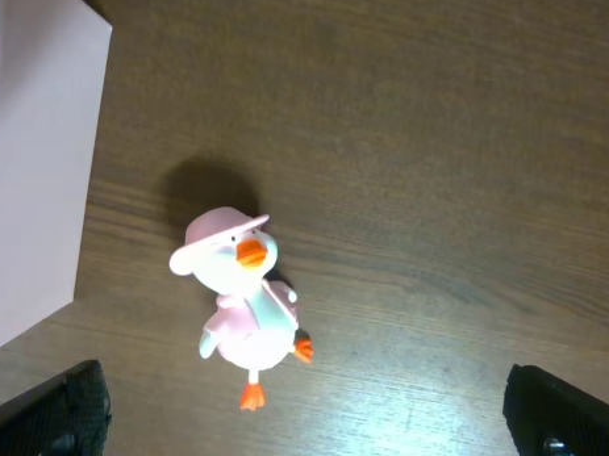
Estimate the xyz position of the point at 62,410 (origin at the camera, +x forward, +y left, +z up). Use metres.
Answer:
(0.078, 0.044, -0.033)

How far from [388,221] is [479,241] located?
7.0 cm

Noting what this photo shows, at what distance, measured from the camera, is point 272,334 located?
0.854 feet

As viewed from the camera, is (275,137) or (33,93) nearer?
(33,93)

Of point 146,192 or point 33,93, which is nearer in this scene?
point 33,93

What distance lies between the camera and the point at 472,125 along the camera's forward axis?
299 mm

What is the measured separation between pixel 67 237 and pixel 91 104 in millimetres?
85

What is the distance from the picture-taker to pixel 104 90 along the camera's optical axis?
0.281 meters

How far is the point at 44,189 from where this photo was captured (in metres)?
0.233

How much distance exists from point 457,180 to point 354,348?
143 mm

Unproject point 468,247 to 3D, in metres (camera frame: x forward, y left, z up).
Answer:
(0.309, -0.120, -0.014)

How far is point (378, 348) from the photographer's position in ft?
1.033

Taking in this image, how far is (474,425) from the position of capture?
32.7 cm

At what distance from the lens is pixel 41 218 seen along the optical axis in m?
0.235

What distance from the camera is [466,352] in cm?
31.9

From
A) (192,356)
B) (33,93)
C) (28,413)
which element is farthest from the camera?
(192,356)

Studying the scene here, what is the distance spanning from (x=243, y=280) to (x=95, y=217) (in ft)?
0.388

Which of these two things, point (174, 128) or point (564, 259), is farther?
point (564, 259)

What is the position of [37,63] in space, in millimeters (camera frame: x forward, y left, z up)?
(203, 127, 78)

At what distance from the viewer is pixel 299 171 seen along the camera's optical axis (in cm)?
29.5

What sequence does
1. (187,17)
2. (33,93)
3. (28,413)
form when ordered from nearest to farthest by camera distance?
(28,413)
(33,93)
(187,17)

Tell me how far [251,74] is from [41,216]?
154mm

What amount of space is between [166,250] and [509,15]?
28.8 cm
